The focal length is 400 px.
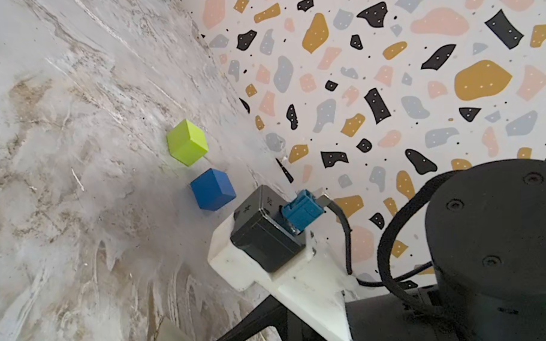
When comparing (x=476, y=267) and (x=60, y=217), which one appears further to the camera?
(x=60, y=217)

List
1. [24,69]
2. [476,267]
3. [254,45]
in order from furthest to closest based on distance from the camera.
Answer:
[254,45], [24,69], [476,267]

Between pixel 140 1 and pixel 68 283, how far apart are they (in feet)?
1.575

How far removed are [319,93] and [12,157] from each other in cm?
61.9

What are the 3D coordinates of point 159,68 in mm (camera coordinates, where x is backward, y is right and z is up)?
(-511, -147, 125)

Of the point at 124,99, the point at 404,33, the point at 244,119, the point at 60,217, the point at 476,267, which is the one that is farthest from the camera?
the point at 404,33

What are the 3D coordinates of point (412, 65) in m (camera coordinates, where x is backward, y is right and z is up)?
(-0.754, 0.208, 0.156)

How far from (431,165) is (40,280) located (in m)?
0.664

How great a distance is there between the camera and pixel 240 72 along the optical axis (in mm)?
818

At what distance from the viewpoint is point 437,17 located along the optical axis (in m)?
0.744

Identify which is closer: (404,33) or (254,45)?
(404,33)

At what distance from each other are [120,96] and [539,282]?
0.341 metres

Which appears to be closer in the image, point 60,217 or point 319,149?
point 60,217

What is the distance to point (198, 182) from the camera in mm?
418

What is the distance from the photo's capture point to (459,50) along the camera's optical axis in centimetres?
73.9

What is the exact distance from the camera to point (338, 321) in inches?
9.36

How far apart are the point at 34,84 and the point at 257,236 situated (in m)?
0.213

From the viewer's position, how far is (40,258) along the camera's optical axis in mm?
212

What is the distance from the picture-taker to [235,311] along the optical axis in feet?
1.215

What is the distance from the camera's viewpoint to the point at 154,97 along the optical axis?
45.8 centimetres

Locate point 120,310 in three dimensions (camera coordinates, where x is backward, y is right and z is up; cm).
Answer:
(-24.8, -9.9, -8.7)

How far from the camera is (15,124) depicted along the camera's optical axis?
0.245 metres
